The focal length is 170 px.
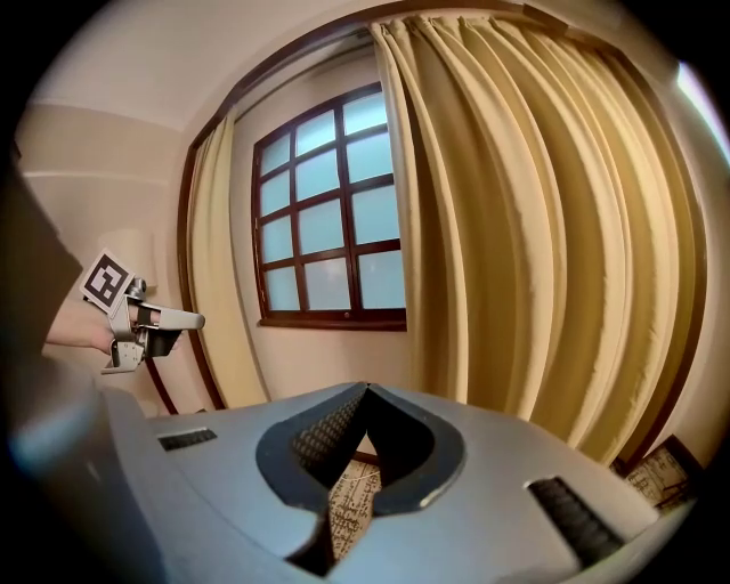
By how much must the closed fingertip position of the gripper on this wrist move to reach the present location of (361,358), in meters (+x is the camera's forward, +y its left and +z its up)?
(0.606, 0.019, -0.212)

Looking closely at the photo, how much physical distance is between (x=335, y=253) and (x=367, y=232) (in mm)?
160

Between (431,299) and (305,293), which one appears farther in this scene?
(305,293)

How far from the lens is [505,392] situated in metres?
0.368

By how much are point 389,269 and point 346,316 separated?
26.5 centimetres

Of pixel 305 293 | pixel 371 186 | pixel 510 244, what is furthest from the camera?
pixel 305 293

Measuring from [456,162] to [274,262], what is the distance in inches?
34.57

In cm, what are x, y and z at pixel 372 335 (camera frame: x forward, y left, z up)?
(67.9, -2.1, -15.7)

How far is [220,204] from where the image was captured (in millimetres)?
695

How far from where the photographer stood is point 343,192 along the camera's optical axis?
64.1 cm

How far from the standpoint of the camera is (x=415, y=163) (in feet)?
1.209

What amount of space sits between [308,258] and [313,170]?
16.52 inches

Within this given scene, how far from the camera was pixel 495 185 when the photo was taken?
0.331m

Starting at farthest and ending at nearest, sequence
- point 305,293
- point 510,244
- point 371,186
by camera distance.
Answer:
point 305,293, point 371,186, point 510,244

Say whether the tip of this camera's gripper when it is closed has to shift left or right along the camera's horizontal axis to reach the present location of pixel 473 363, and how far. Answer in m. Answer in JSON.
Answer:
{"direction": "right", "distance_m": 0.307}

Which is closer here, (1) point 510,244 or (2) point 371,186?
(1) point 510,244

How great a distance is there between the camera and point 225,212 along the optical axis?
2.366ft

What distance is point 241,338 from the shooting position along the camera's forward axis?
2.649 feet

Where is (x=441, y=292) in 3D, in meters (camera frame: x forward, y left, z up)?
(0.417, -0.190, 0.011)

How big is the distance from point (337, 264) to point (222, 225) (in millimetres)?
687

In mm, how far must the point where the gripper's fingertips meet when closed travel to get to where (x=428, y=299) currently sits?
359

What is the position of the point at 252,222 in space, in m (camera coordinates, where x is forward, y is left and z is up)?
(0.830, 0.650, 0.420)

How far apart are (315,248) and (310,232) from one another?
0.078 meters

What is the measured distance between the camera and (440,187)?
353 mm

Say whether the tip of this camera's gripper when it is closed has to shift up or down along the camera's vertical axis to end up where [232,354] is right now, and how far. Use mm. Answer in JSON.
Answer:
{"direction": "down", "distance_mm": 258}

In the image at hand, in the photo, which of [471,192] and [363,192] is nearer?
[471,192]

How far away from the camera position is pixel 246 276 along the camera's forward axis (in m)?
0.892
